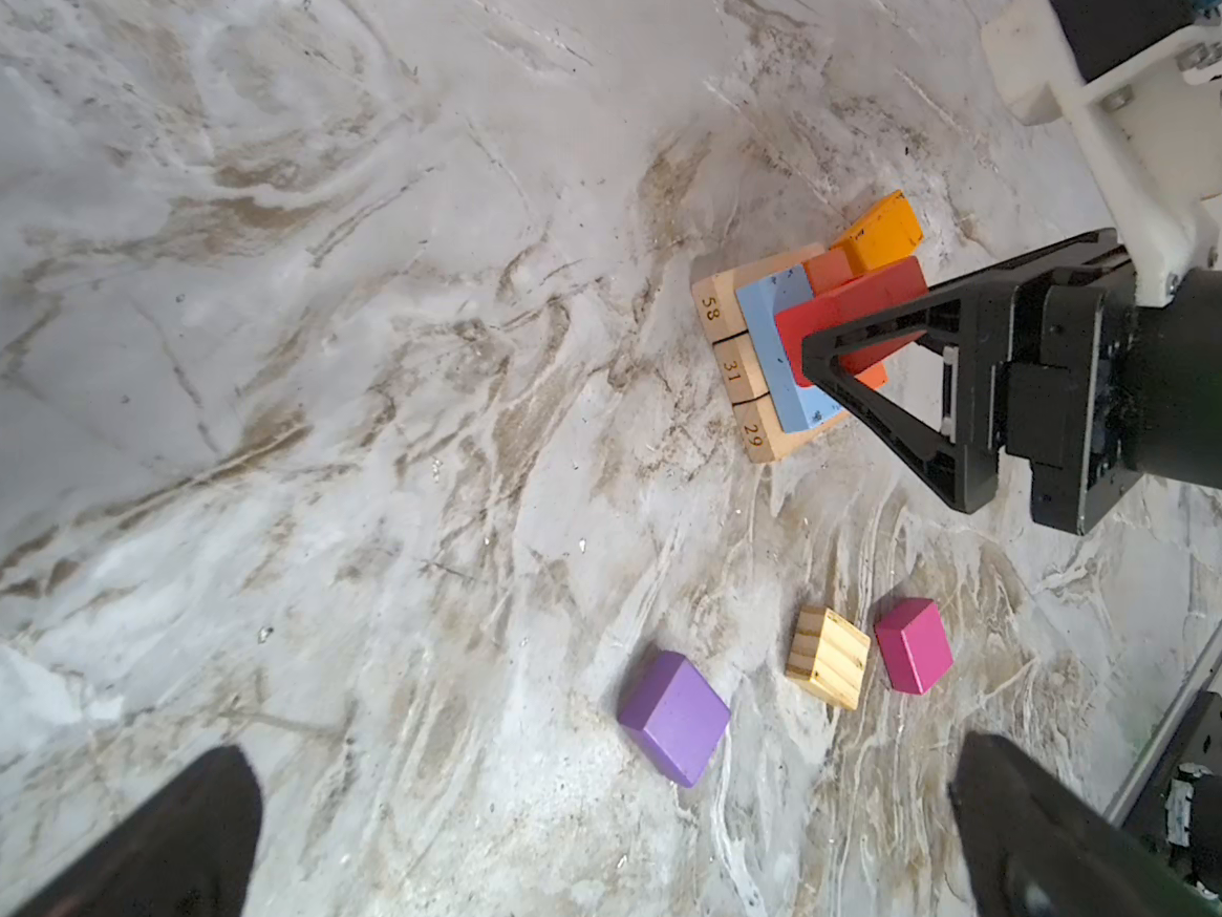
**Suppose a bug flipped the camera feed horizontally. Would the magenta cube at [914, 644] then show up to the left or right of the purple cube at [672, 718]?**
Left.

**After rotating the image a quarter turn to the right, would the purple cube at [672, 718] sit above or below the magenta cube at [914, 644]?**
Above.

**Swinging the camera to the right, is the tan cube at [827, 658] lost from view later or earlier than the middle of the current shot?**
Later.

